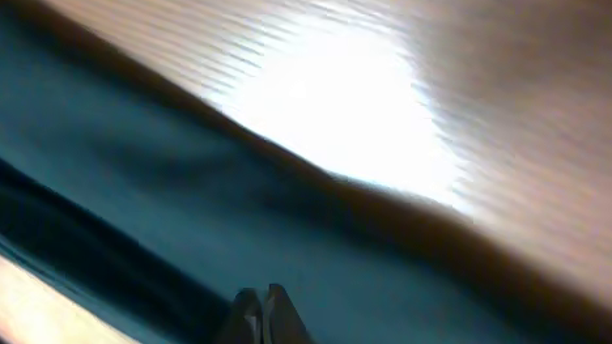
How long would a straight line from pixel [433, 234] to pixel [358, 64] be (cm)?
6.1 centimetres
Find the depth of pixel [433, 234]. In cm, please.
14.6 centimetres
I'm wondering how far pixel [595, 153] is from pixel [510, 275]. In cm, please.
4.5 centimetres
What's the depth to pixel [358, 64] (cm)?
13.2 centimetres
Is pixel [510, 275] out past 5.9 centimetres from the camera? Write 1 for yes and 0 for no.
1
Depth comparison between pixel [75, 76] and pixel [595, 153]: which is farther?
pixel [75, 76]
